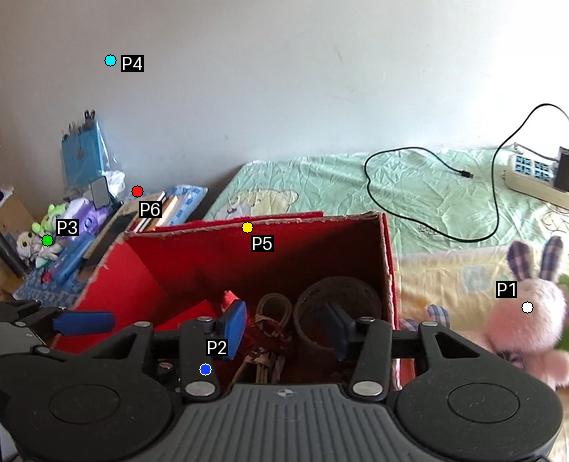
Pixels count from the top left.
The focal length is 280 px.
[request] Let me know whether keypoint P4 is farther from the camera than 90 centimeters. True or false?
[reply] False
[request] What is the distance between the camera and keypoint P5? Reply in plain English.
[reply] The picture puts keypoint P5 at a depth of 26.3 centimeters.
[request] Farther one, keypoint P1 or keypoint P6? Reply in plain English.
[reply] Between keypoint P1 and keypoint P6, the object deeper in the scene is keypoint P6.
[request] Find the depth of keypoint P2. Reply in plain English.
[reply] The depth of keypoint P2 is 6.4 centimeters.
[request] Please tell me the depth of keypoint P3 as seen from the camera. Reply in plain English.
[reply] The picture puts keypoint P3 at a depth of 67.1 centimeters.
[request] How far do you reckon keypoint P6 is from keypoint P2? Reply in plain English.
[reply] The segment joining keypoint P6 and keypoint P2 has a length of 91.2 centimeters.
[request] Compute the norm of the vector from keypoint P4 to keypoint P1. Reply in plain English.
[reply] A string stretched from keypoint P4 to keypoint P1 would measure 92.3 centimeters.
